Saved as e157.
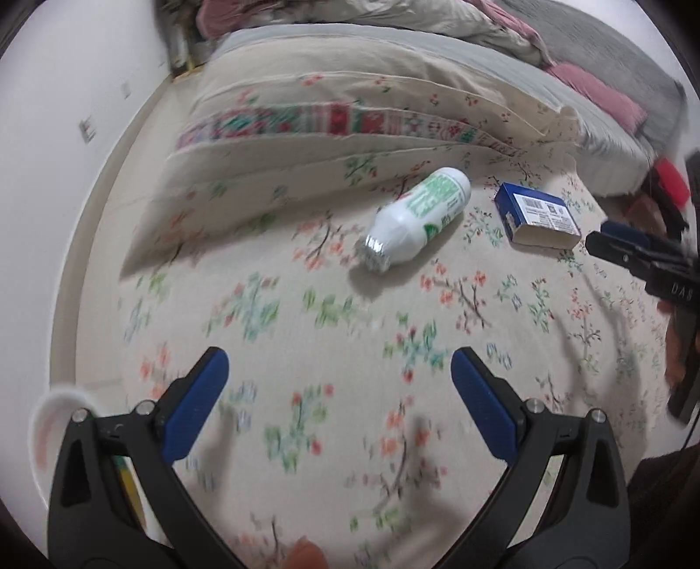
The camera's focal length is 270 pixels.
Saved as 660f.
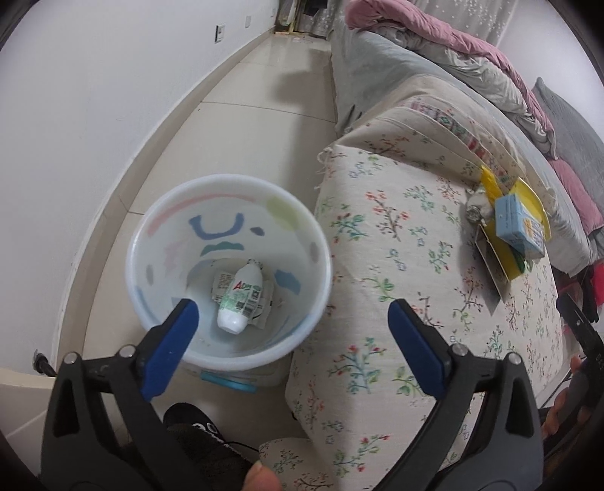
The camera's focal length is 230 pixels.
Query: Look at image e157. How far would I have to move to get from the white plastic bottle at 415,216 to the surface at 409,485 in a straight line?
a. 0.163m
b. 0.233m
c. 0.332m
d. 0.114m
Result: a
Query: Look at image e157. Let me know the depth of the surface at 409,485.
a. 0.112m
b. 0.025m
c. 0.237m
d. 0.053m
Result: a
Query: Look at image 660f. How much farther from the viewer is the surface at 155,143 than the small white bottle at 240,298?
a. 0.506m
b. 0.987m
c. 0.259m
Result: c
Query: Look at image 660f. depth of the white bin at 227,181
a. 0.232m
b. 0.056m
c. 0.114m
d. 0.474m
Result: a
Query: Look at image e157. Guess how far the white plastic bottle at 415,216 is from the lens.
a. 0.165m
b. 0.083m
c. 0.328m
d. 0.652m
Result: a
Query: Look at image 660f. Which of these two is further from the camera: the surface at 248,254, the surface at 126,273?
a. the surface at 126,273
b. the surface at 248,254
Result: b
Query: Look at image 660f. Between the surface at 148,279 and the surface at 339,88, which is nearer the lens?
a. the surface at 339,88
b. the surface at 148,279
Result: b
